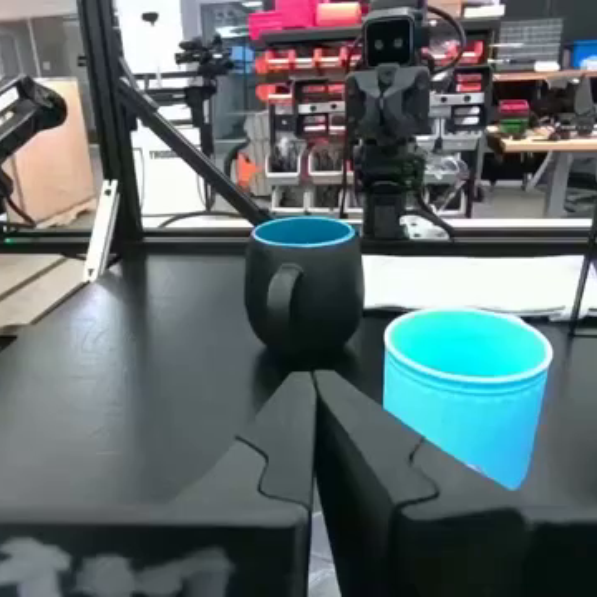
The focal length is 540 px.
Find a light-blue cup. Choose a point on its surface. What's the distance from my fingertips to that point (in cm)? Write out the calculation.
Where the fingertips would meet: at (308, 392), depth ≈ 10.9 cm
Light-blue cup: at (468, 390), depth ≈ 26.0 cm
Ahead = object depth − fingertip depth = 26.0 − 10.9 = 15.1 cm
Right of the fingertips ≈ 9.3 cm
Down from the fingertips ≈ 2.5 cm
Straight-line distance = √(ahead² + right² + down²) = √(15.1² + 9.3² + 2.5²) = 17.9 cm
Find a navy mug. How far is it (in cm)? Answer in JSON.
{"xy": [305, 284], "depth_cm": 42.2}
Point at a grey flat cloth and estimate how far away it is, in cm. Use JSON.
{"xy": [488, 286], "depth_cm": 57.5}
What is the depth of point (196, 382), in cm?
44.8
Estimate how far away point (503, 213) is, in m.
3.189
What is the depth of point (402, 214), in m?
0.704
